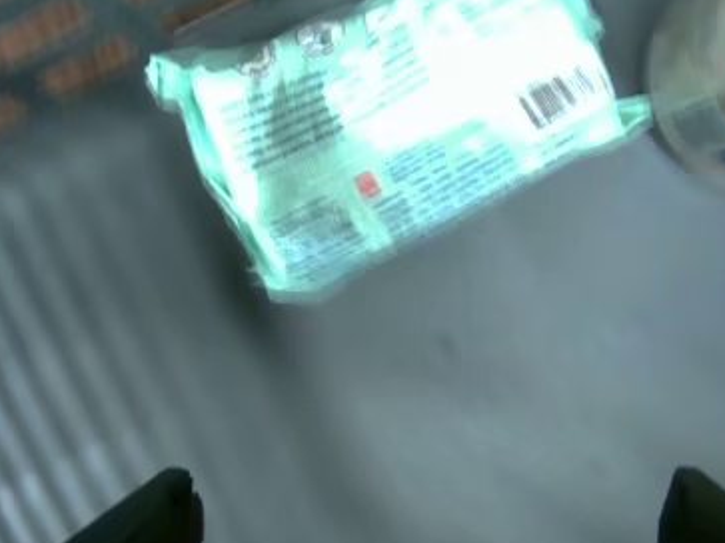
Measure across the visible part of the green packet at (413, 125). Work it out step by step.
Real size ≈ 6.3 cm
Opposite edges: (353, 6), (460, 216)
Size in the image = sqrt((460 - 353)^2 + (216 - 6)^2) = 236 px
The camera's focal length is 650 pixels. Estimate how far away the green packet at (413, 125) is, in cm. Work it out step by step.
Depth = focal length * real size / size in the image = 650 * 6.3 / 236 = 17.4 cm
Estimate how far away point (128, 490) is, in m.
0.21
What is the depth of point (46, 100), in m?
0.18
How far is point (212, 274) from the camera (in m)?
0.20
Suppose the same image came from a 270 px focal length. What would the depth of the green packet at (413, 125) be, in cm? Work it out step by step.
Depth = focal length * real size / size in the image = 270 * 6.3 / 236 = 7.2 cm
